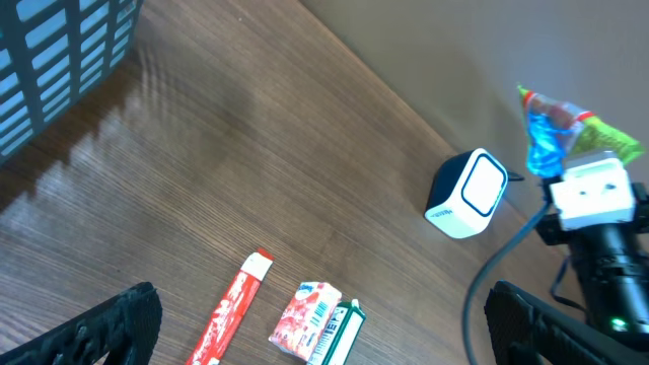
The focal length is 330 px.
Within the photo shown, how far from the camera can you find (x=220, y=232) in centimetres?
35.2

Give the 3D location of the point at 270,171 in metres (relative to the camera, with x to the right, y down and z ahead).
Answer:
(-0.067, -0.014, 0.403)

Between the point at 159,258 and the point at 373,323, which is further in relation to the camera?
the point at 373,323

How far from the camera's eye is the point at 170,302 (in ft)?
1.018

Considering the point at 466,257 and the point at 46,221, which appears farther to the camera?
the point at 466,257

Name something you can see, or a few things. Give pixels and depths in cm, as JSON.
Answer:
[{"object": "scanner", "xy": [469, 193], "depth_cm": 49.1}, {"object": "snack packet", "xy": [568, 116], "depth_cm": 34.9}]

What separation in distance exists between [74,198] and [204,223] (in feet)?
0.377

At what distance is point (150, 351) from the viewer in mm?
91

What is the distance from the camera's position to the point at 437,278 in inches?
19.90

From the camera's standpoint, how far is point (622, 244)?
30.1 cm

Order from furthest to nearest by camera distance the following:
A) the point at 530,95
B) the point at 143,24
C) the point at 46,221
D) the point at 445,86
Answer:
the point at 445,86, the point at 530,95, the point at 143,24, the point at 46,221

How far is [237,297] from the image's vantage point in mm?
336

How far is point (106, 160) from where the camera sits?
31.3 centimetres

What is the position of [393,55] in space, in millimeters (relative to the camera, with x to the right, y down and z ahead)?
(109, -203, 520)

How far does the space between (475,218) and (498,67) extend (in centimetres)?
22.2

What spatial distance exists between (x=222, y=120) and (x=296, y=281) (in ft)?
0.682

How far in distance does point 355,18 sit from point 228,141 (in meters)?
0.281

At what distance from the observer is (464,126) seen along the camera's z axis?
1.875 feet
